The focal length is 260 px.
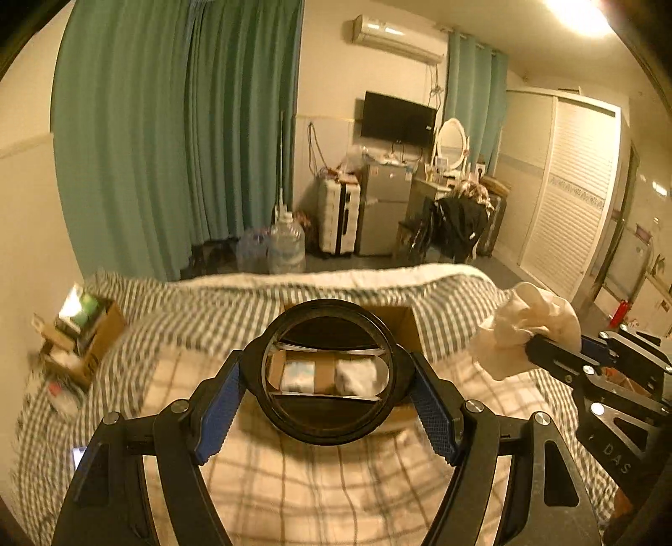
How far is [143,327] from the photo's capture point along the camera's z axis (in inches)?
15.37

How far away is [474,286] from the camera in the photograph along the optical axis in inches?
21.64

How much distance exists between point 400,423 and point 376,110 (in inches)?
90.95

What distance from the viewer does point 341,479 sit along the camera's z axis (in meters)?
0.300

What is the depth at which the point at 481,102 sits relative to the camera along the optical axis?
1822mm

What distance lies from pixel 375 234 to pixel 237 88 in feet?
5.748

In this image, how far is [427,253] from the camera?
1515 mm

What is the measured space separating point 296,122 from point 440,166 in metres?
1.390

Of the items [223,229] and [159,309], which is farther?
[223,229]

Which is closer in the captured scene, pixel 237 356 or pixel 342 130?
pixel 237 356

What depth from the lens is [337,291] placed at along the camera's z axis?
2.133ft

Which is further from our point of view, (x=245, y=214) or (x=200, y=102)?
(x=245, y=214)

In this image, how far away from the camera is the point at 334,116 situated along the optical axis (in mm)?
1871

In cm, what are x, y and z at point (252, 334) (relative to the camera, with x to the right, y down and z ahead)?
(-13.7, 8.8, 46.6)

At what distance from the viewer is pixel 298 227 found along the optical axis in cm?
180.0

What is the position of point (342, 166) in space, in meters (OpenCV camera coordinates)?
(0.139, -1.016, 2.000)

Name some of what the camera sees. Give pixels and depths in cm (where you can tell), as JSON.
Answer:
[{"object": "clear lens", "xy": [329, 410]}, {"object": "box", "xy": [402, 321], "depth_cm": 44.4}]

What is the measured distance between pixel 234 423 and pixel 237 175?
218.2cm
